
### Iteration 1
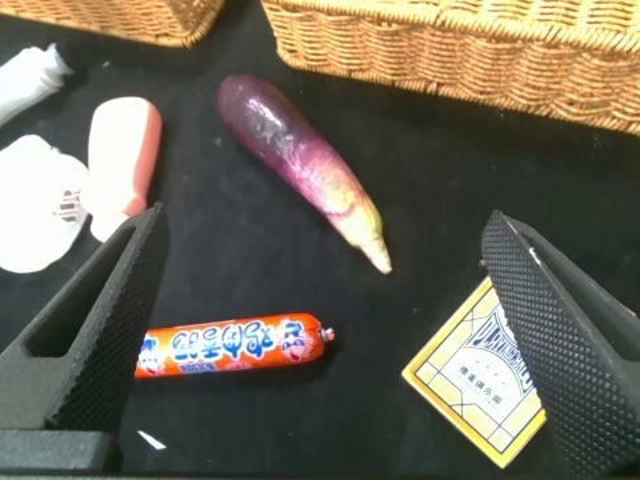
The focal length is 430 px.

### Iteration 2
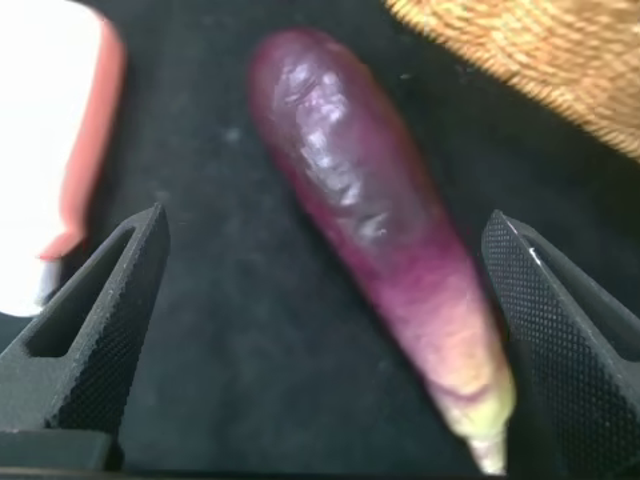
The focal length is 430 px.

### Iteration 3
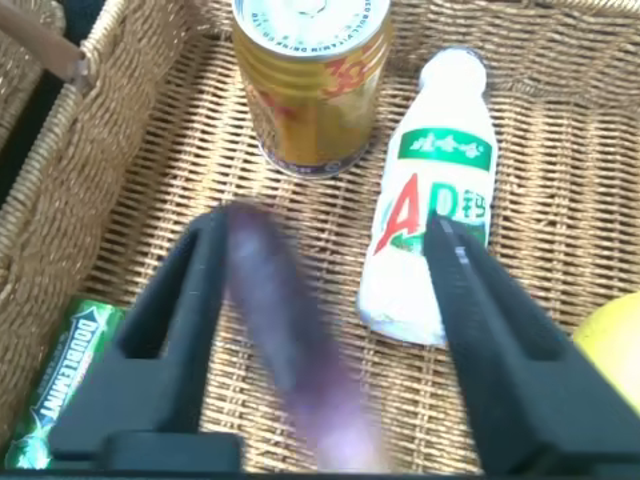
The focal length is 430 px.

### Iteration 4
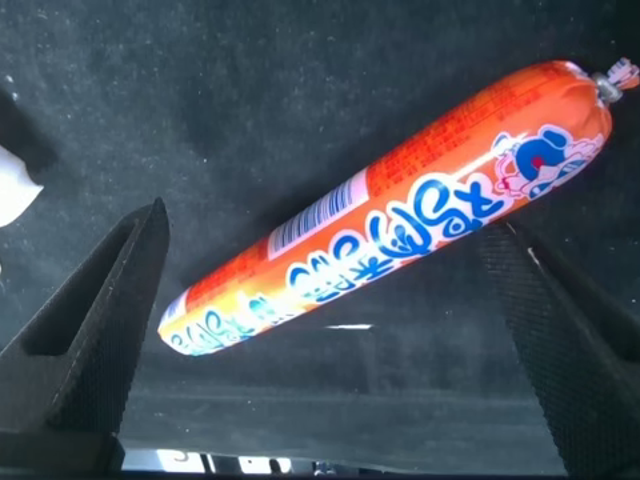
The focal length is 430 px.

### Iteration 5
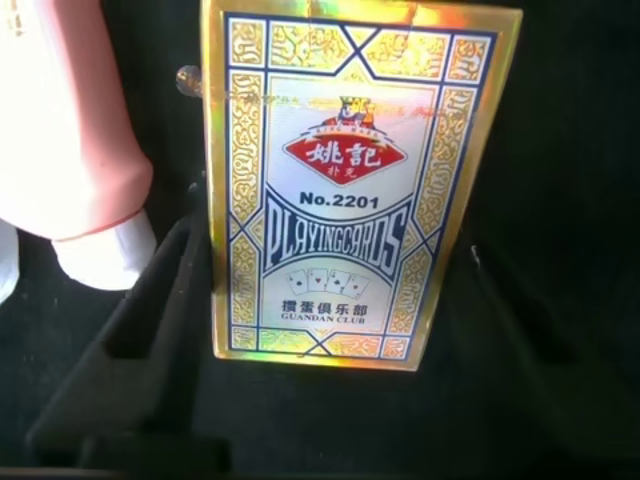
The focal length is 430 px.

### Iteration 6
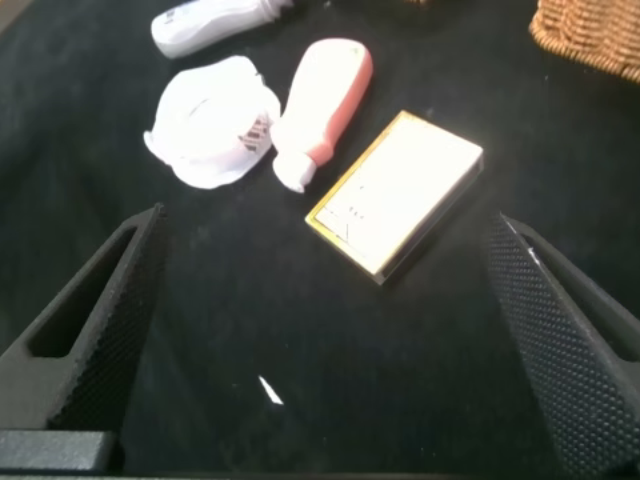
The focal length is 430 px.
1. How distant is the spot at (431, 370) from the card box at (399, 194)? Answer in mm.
100 millimetres
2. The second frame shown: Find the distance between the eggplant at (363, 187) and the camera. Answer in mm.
129 millimetres
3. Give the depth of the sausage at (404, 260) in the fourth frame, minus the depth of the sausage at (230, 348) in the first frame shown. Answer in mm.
-124 millimetres
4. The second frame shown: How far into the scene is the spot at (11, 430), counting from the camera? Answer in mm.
63 millimetres
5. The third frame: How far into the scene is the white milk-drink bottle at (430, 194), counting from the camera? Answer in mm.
186 millimetres
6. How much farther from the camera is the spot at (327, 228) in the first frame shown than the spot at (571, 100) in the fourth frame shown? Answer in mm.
190 millimetres
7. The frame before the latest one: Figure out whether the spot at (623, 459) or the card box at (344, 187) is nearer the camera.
the spot at (623, 459)
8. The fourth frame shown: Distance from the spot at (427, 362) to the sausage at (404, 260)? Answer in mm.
96 millimetres
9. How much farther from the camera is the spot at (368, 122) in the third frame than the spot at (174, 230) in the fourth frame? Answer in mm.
59 millimetres
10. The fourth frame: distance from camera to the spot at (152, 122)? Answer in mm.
119 millimetres
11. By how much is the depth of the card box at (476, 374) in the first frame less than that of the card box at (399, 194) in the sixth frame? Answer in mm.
48 millimetres
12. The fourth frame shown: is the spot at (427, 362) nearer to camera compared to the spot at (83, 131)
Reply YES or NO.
NO
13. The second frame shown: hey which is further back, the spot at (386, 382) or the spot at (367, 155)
the spot at (386, 382)
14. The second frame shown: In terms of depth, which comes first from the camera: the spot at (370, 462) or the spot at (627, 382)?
the spot at (627, 382)
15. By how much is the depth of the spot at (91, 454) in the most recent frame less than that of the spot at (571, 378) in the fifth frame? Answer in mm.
21 millimetres
